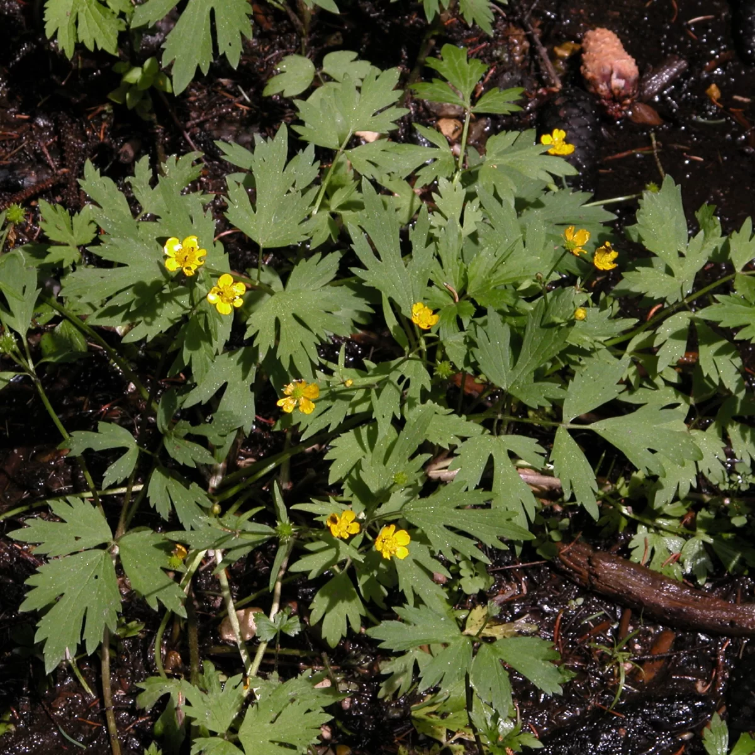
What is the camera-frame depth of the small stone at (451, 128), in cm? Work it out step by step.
Opposite edges: (436, 126), (462, 126)
Physical size across the view ≈ 14.1 cm
Apparent size = 462 − 436 = 26 px
Focal length ≈ 750 px
Distance from the camera = focal length × physical size ÷ apparent size = 750 × 14.1 ÷ 26 = 406.7 cm
